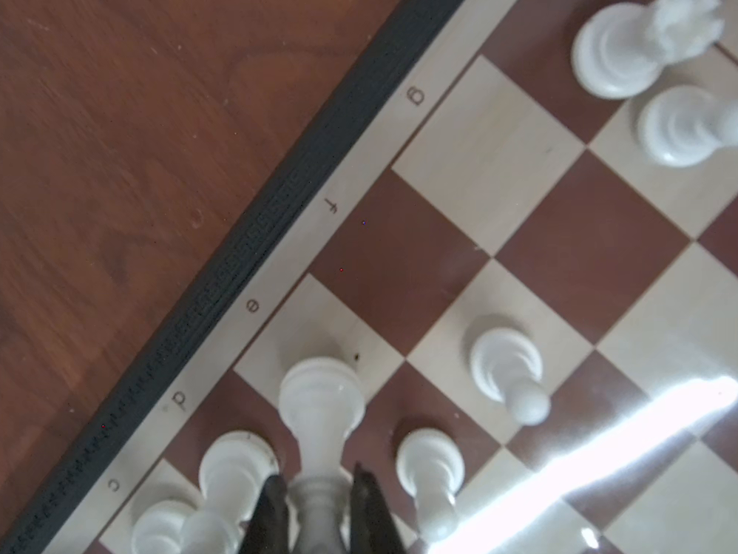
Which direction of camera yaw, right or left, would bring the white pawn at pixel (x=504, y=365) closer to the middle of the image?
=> right
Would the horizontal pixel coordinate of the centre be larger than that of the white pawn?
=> no
